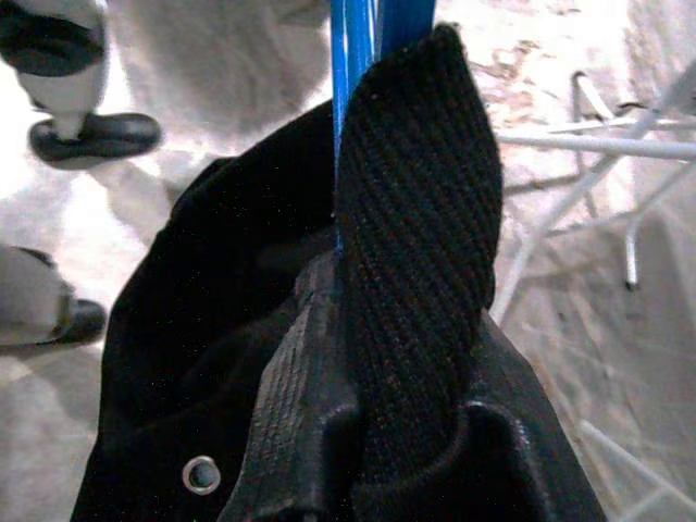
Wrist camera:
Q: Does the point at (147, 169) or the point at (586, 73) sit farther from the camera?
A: the point at (586, 73)
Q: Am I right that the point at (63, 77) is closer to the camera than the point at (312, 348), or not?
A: no
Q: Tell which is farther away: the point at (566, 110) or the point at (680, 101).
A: the point at (566, 110)
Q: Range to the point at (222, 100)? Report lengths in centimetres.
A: 82.3 cm
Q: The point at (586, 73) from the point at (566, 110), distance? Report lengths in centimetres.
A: 14.8 cm
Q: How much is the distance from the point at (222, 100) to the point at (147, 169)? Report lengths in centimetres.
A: 19.4 cm
